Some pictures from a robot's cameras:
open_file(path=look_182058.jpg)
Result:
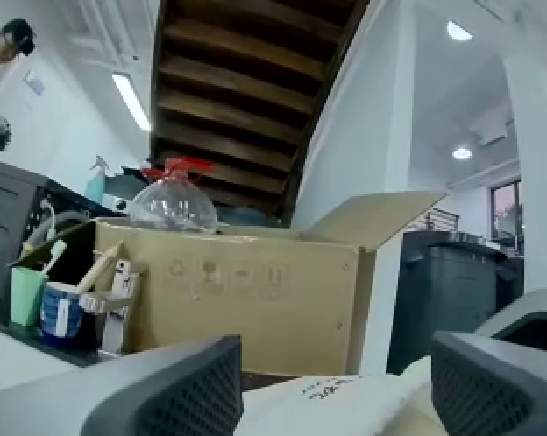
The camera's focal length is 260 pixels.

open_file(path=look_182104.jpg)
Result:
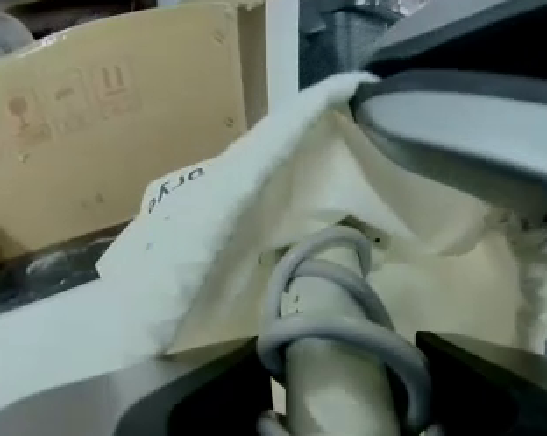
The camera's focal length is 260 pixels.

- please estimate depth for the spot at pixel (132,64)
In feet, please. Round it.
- 1ft.
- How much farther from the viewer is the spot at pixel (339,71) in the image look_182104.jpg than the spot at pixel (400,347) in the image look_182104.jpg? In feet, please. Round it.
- 2ft.
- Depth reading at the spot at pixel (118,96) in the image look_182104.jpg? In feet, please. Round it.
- 1ft.
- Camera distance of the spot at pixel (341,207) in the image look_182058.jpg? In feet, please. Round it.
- 3ft.
